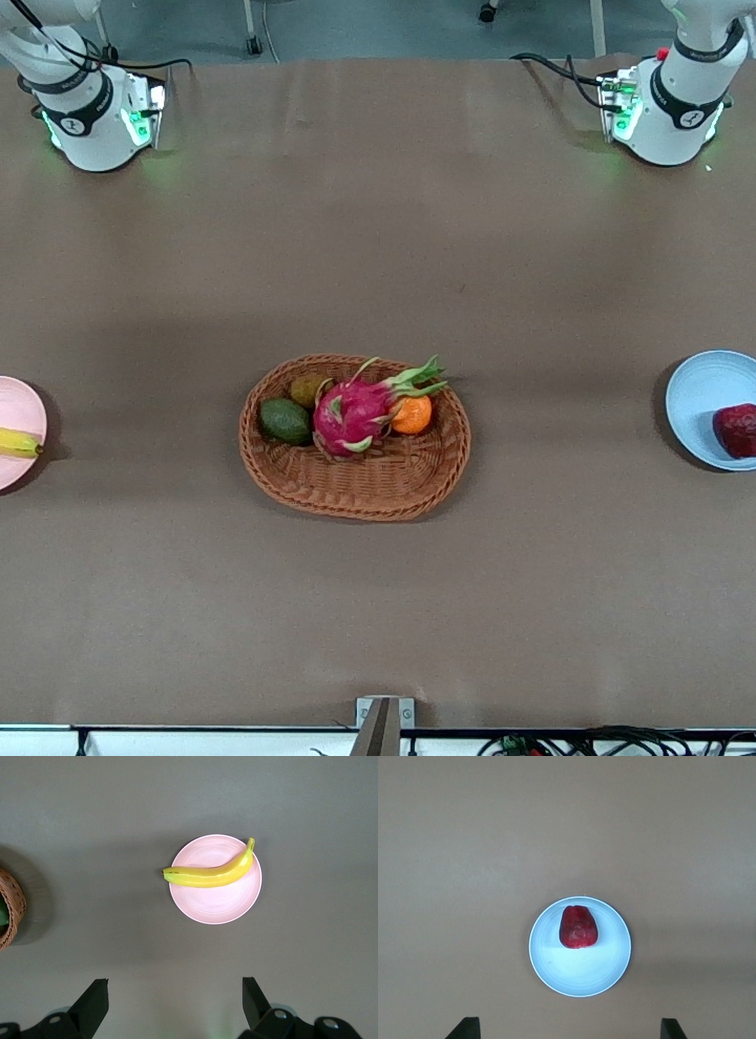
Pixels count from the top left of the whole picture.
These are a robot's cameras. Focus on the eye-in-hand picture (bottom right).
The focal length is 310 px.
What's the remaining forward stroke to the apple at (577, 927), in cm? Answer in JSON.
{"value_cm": 36.5}
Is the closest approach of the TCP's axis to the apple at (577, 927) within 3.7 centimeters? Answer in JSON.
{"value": true}
